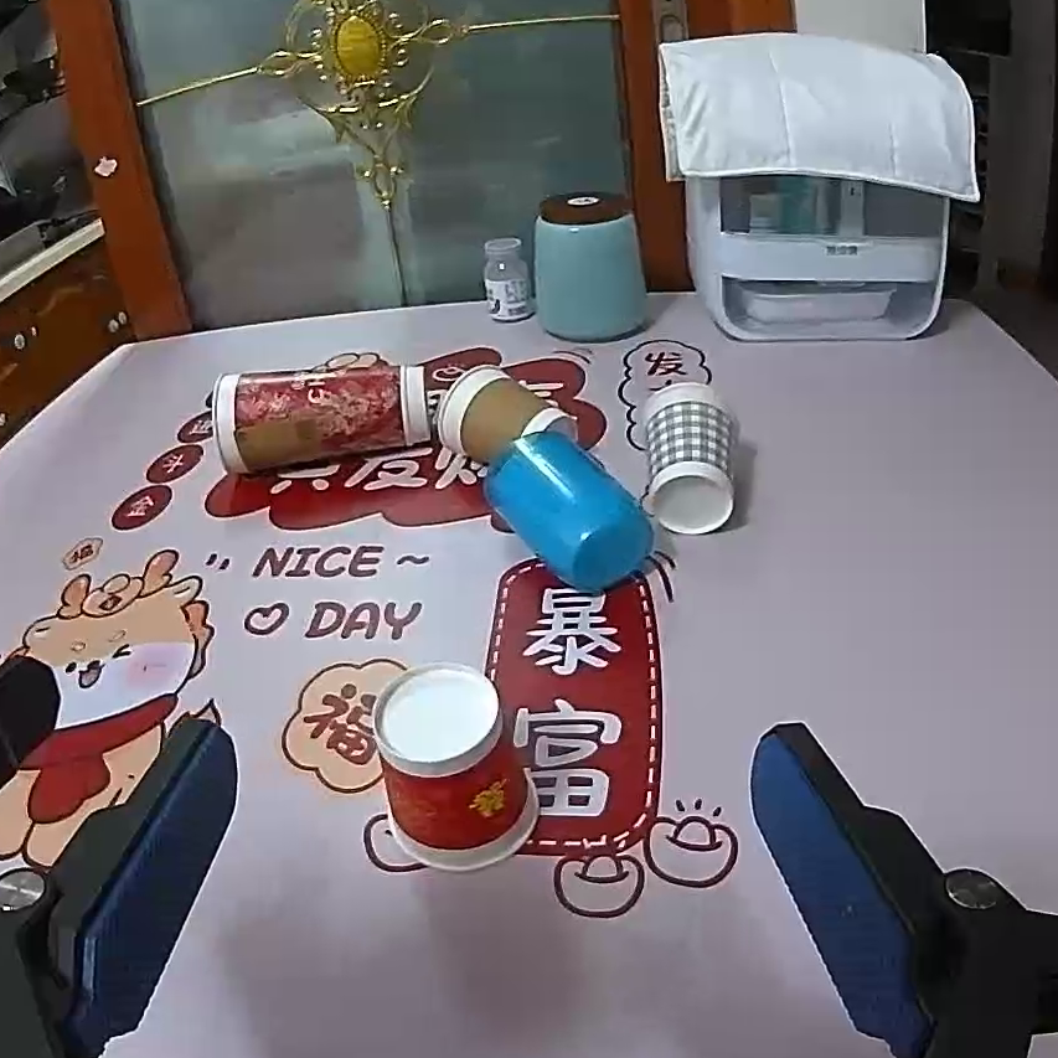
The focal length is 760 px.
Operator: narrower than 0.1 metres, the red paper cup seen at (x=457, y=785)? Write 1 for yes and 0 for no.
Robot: 1
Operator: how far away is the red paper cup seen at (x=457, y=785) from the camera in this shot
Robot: About 29.5 centimetres
